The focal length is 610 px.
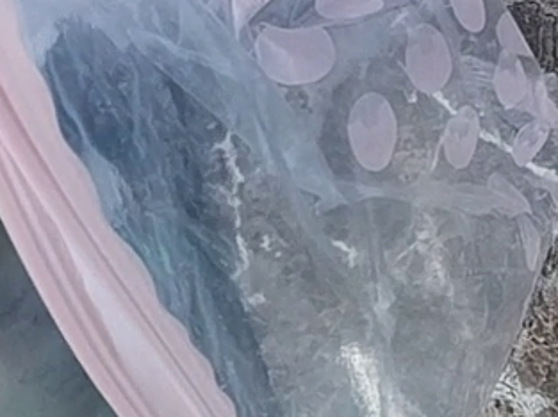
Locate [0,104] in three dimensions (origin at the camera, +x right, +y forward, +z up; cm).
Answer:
(-3.6, 7.3, 1.3)

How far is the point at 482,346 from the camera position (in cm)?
29.3

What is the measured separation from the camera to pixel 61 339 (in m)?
0.51

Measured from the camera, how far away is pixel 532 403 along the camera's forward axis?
0.888ft

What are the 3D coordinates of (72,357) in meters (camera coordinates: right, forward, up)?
(-0.178, 0.494, -0.126)

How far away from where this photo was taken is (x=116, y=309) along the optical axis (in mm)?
86

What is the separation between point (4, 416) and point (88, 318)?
0.53 meters

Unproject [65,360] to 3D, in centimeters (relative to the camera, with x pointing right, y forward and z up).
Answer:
(-18.7, 49.9, -13.1)

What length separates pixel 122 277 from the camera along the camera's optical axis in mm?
86

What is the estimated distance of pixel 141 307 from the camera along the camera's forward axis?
0.289 feet

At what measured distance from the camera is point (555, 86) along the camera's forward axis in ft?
1.13

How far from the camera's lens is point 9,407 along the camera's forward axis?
520 millimetres

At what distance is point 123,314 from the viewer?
87mm
